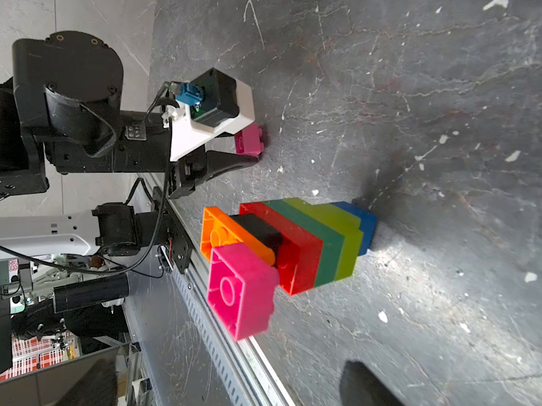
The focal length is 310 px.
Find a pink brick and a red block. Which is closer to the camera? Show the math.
Pink brick: pixel (244, 281), depth ≈ 15.1 cm
Red block: pixel (298, 256), depth ≈ 18.9 cm
Compare the depths: 15.1 < 18.9
Closer to the camera: pink brick
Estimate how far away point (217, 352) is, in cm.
48.9
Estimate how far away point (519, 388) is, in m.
0.177
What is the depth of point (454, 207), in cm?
19.8
